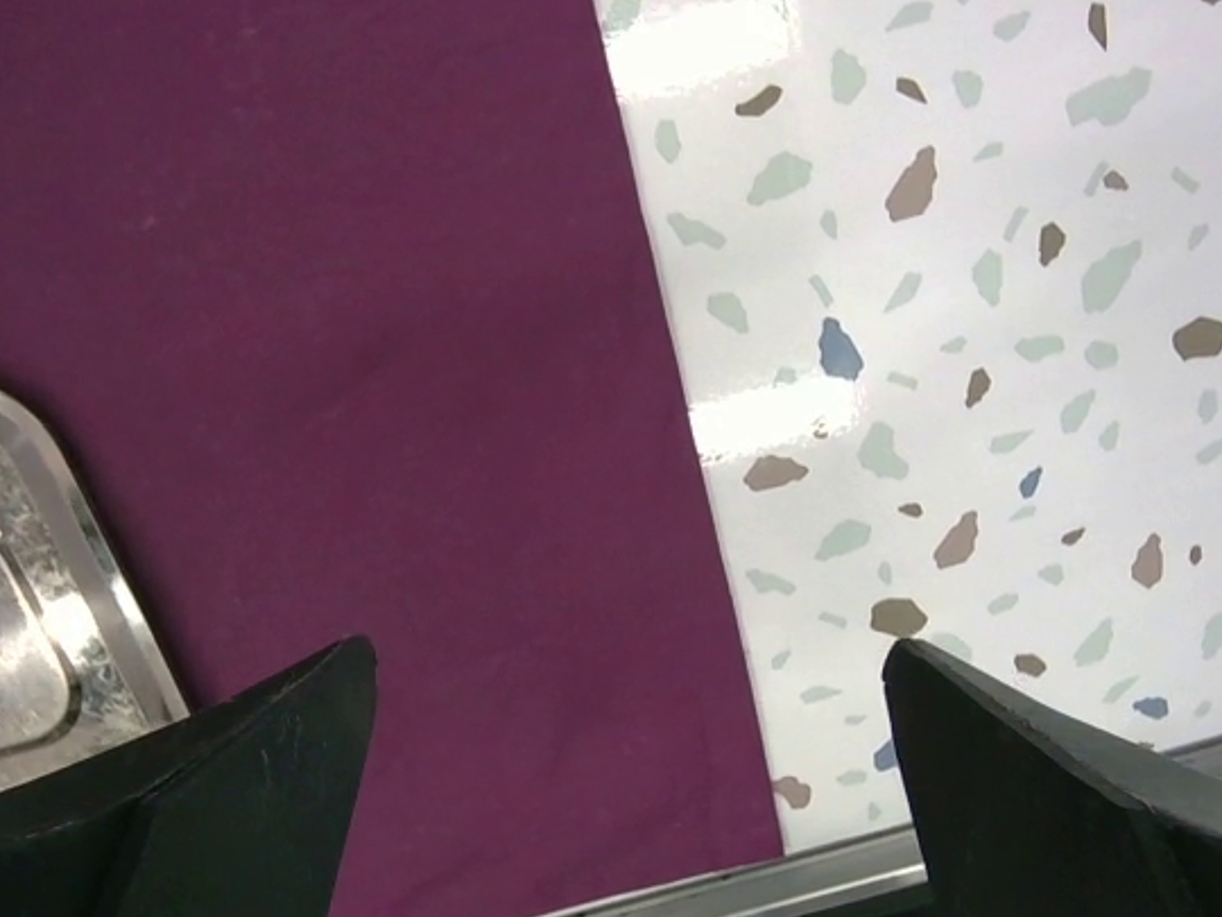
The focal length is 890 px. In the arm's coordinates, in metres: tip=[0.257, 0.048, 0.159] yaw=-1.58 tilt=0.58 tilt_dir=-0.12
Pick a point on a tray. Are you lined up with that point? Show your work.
Tray: pixel (28, 660)
Spot straight below the gripper: (601, 475)
Gap right in the image ≈ -0.191 m
Gap up in the image ≈ -0.059 m
Image right, in the arm's axes = (cos(yaw), sin(yaw)) = (cos(-1.58), sin(-1.58)) = (-0.009, -1.000)
Image up, in the arm's axes = (-sin(yaw), cos(yaw)) = (1.000, -0.009)
Move = gap right × image right + gap up × image up = -0.191 × (-0.009, -1.000) + (-0.059) × (1.000, -0.009) = (-0.057, 0.192) m
Target = tip + move = (0.257, 0.048) + (-0.057, 0.192) = (0.200, 0.240) m
Distance to move = √((-0.057)² + 0.192²) = 0.200 m
Lined up (within 0.02 m)? 0.200 ≥ 0.02, so no
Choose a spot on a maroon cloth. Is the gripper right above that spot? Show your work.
Maroon cloth: pixel (306, 259)
Spot straight below the gripper: (601, 475)
Gap right in the image ≈ -0.086 m
Gap up in the image ≈ 0.067 m
Image right, in the arm's axes = (cos(yaw), sin(yaw)) = (cos(-1.58), sin(-1.58)) = (-0.009, -1.000)
Image up, in the arm's axes = (-sin(yaw), cos(yaw)) = (1.000, -0.009)
Move = gap right × image right + gap up × image up = -0.086 × (-0.009, -1.000) + 0.067 × (1.000, -0.009) = (0.068, 0.085) m
Target = tip + move = (0.257, 0.048) + (0.068, 0.085) = (0.325, 0.133) m
Distance to move = √(0.068² + 0.085²) = 0.109 m
Lined up (within 0.02 m)? 0.109 ≥ 0.02, so no
